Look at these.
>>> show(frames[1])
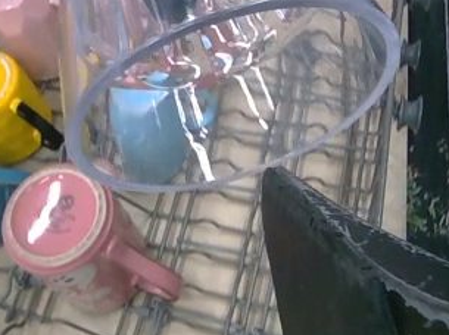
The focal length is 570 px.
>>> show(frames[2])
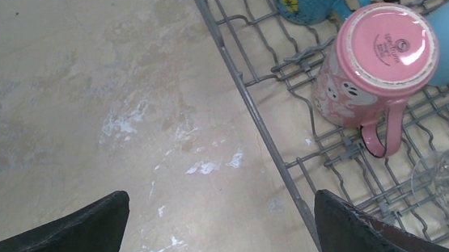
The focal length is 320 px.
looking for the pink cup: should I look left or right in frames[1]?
left
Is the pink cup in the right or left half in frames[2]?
right
